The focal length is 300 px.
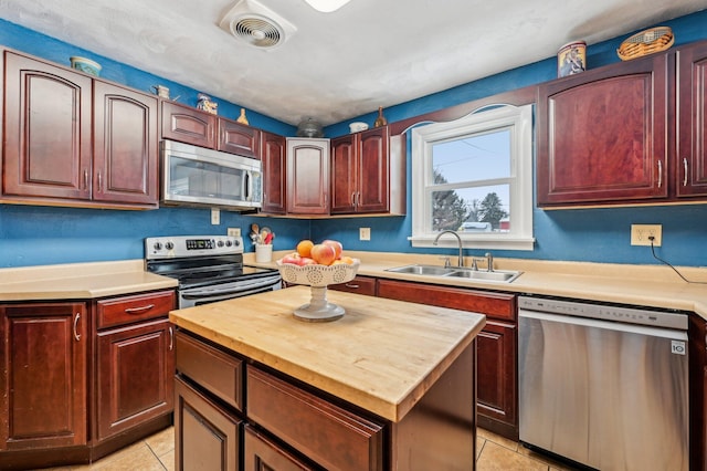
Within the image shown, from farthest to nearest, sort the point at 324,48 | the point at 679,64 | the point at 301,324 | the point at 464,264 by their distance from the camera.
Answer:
the point at 464,264, the point at 324,48, the point at 679,64, the point at 301,324

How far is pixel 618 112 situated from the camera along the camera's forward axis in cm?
170

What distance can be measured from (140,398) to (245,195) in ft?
5.20

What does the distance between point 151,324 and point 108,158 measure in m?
1.09

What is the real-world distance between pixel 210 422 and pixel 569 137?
2296 mm

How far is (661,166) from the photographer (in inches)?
62.9

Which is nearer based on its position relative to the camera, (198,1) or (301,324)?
(301,324)

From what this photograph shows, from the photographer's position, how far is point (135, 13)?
175 cm

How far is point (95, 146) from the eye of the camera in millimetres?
1894

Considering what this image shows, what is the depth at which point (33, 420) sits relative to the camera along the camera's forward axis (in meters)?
1.56

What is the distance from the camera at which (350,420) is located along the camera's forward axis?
0.62m

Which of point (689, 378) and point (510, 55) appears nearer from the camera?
point (689, 378)

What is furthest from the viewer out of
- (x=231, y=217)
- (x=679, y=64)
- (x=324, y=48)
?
(x=231, y=217)

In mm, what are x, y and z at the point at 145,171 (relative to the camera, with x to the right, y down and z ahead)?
(-1443, -440, 2113)

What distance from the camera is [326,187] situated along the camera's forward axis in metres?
3.12

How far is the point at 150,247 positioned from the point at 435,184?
2.46 meters

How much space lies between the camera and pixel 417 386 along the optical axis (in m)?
0.61

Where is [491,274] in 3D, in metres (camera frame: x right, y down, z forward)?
(1.02, 0.29, 2.27)

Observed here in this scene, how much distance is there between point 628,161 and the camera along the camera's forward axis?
168 cm

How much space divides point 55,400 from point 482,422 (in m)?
2.38

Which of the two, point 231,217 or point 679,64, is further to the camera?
point 231,217

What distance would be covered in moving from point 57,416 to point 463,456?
200 centimetres

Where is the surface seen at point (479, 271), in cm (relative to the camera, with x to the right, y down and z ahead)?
(97, 28, 235)
